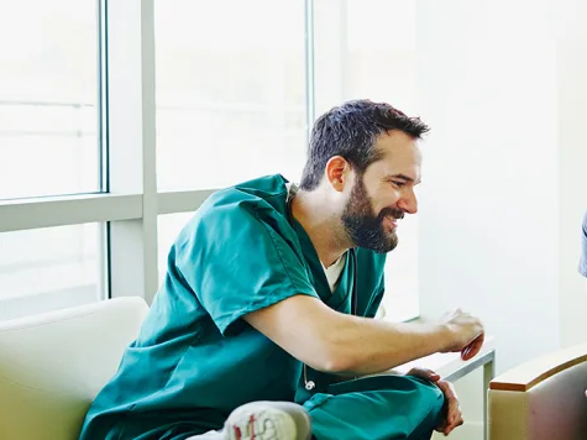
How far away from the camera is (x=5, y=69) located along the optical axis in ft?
7.61

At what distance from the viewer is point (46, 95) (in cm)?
241

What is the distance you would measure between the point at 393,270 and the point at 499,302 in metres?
0.49

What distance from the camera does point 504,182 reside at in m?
3.43

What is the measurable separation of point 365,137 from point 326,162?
0.29 ft

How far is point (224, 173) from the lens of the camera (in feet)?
9.91

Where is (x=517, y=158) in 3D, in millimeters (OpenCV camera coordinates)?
(757, -207, 3397)

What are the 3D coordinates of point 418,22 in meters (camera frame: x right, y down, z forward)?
(0.44, -0.70, 3.59)

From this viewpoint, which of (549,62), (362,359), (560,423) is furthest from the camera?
(549,62)

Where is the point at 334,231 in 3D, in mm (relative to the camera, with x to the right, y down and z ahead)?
(78, 22, 1925)

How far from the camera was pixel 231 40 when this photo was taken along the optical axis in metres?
3.04

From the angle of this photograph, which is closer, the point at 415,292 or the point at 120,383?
the point at 120,383

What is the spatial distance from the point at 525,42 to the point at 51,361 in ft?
6.79

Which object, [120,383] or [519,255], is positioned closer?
[120,383]

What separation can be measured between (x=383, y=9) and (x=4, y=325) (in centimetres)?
222

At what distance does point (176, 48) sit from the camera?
9.09ft

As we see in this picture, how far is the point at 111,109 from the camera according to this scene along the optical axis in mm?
2557

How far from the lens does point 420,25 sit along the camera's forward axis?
3589 millimetres

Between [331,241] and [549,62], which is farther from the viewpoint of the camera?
[549,62]

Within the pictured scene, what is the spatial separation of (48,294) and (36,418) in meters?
0.65

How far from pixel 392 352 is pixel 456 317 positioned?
0.74 feet

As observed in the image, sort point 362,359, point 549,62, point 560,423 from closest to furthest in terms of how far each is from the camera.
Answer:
point 362,359
point 560,423
point 549,62

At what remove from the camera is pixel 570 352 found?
2387mm
